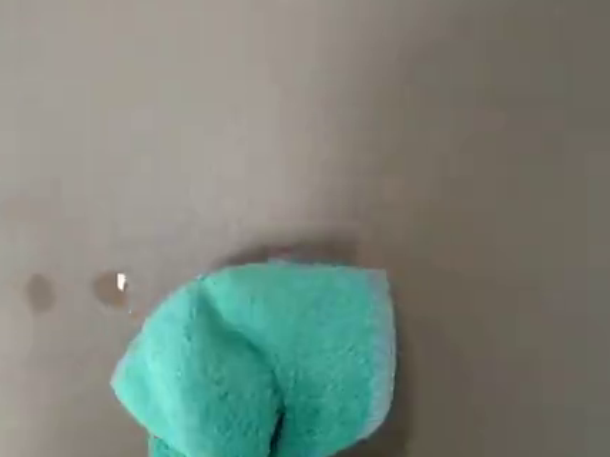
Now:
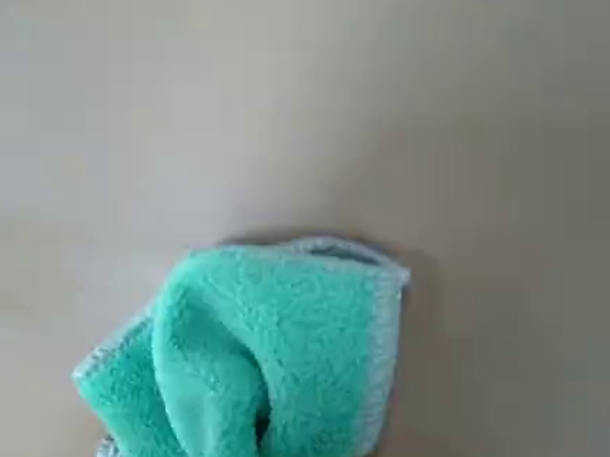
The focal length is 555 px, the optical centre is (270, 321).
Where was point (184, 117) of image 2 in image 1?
out of view
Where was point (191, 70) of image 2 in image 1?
out of view
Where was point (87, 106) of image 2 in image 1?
out of view
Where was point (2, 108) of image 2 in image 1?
out of view
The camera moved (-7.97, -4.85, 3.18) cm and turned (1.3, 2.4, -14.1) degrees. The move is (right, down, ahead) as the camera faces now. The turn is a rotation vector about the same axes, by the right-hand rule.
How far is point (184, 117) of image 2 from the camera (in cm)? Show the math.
In image 1: out of view, so can't triangulate
Depth ≈ 14.4 cm
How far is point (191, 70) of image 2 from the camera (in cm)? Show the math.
In image 1: out of view, so can't triangulate
Depth ≈ 14.1 cm
